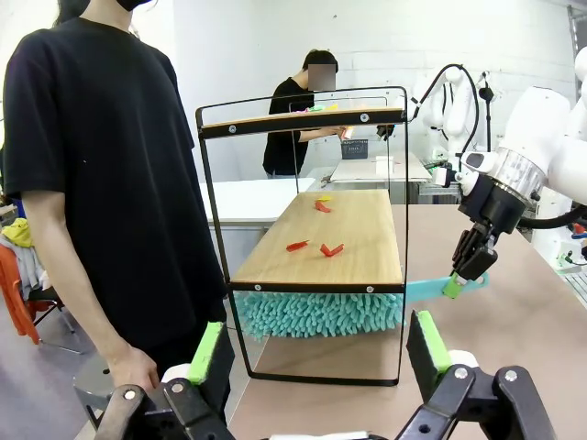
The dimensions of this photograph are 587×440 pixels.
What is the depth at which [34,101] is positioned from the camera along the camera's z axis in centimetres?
31.2

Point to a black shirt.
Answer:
(100, 165)

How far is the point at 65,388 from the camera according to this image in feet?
4.393

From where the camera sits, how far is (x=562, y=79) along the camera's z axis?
8.650 ft

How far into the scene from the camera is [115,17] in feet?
1.414

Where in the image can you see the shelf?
(321, 237)

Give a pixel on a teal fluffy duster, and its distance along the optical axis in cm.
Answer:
(315, 313), 48.9 cm

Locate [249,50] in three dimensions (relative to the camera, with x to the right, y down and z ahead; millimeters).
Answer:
(-504, -1821, 2882)

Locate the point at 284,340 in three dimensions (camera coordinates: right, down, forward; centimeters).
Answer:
(-2.7, 16.8, 51.6)

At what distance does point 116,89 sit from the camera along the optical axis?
42.5 cm

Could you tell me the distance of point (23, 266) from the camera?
1297 mm

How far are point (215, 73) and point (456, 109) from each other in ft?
5.531

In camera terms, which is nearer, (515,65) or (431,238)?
(431,238)

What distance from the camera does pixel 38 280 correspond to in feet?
4.503

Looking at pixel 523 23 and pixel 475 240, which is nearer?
pixel 475 240

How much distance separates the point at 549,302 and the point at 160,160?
0.770 meters

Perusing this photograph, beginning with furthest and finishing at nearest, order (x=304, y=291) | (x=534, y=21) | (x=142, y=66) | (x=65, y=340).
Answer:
1. (x=534, y=21)
2. (x=65, y=340)
3. (x=142, y=66)
4. (x=304, y=291)

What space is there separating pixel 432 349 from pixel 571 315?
1.859 ft

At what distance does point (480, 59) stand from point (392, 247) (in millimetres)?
3513

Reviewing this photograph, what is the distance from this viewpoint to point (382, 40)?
292.8 cm
